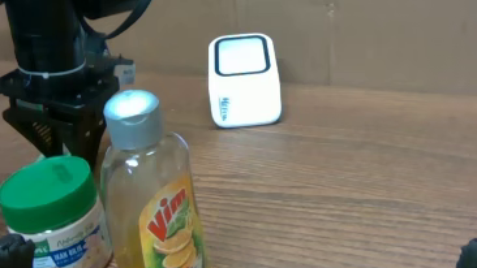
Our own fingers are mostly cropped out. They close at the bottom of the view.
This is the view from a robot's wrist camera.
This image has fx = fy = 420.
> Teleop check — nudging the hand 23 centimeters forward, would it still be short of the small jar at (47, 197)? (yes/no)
No
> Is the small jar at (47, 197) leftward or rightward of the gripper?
Left
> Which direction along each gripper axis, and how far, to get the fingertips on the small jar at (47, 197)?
Left: 14.9 centimeters, down: 11.2 centimeters, forward: 17.0 centimeters
